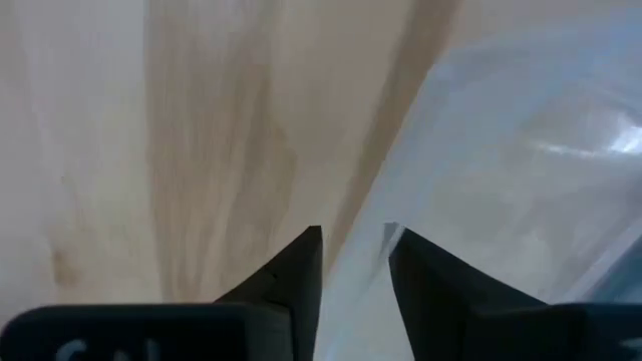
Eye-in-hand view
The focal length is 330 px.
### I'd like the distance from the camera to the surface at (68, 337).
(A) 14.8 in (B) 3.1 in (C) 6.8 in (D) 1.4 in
(D)

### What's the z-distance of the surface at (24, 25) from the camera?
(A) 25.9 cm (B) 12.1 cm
(B)

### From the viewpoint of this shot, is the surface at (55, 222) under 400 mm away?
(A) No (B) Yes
(B)

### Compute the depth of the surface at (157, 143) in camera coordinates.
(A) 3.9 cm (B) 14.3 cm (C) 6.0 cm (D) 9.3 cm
(B)

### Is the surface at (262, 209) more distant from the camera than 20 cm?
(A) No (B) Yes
(A)

